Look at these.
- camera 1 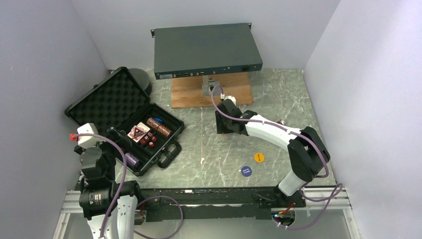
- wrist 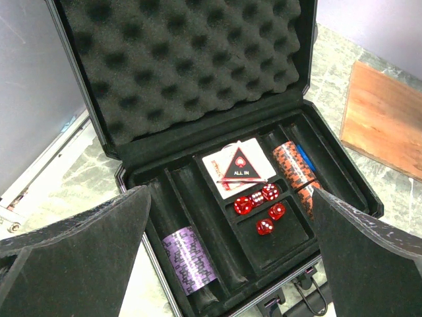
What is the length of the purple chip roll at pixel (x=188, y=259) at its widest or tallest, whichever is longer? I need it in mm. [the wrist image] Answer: 67
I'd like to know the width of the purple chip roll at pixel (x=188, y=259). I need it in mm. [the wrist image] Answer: 37
